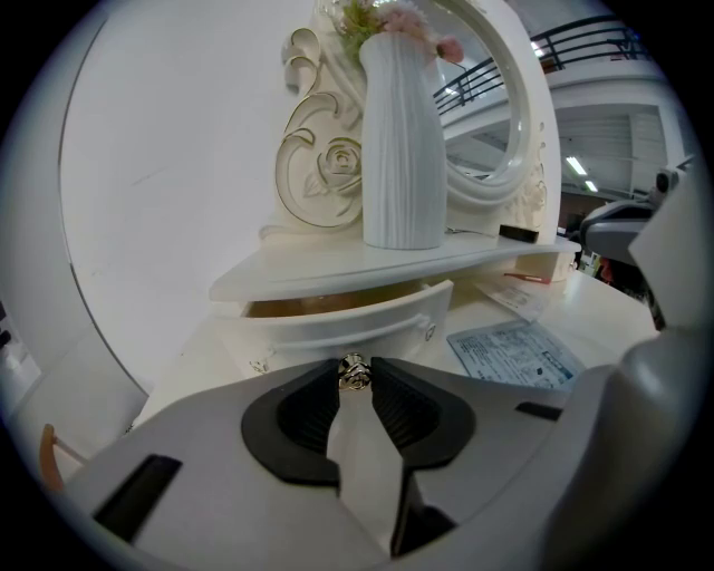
What is the Euclidean distance between the vase located at (398, 135) and the surface at (268, 152), in mm? Return JSON. -> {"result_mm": 157}
How far into the scene is the vase located at (398, 135), counting from the camera, in mm? Return JSON. -> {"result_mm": 113}
I need to know if the surface at (231, 274) is closer than 170 mm to the camera. Return JSON. -> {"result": true}
farther from camera: the surface at (449, 138) or the surface at (268, 152)? Return JSON. -> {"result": "surface at (449, 138)"}
camera to the surface at (450, 244) distance pls
Answer in mm. Return JSON. -> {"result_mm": 171}
